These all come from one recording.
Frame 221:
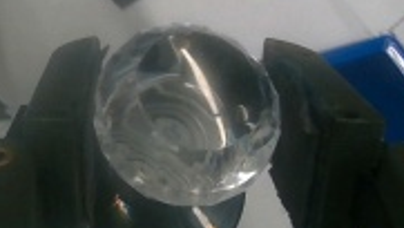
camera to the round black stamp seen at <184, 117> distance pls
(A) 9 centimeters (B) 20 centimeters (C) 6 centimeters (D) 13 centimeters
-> (A) 9 centimeters
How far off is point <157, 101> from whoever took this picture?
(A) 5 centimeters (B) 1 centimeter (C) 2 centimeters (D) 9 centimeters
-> (D) 9 centimeters
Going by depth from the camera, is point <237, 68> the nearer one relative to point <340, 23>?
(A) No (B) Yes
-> (B) Yes
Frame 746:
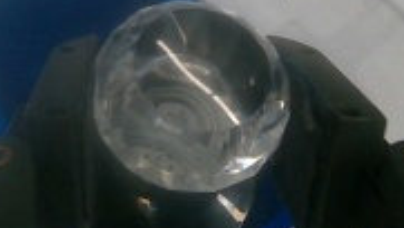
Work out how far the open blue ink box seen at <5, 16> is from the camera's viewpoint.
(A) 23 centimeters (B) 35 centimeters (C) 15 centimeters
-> (C) 15 centimeters
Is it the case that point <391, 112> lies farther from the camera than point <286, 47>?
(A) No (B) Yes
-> (B) Yes
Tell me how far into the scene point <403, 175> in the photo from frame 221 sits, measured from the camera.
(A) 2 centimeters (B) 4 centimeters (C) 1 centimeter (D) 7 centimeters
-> (D) 7 centimeters
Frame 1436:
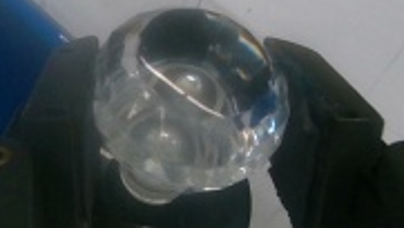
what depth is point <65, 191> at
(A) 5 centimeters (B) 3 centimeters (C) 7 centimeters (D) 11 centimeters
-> (C) 7 centimeters
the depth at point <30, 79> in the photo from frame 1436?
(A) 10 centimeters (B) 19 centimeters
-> (B) 19 centimeters
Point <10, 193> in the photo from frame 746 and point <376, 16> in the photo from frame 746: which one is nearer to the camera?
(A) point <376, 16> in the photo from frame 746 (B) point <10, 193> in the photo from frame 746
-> (B) point <10, 193> in the photo from frame 746
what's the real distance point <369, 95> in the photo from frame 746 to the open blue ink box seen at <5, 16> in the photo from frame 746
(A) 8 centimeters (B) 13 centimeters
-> (B) 13 centimeters
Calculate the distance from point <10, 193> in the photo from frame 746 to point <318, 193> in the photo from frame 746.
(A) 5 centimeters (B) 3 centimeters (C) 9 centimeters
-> (A) 5 centimeters
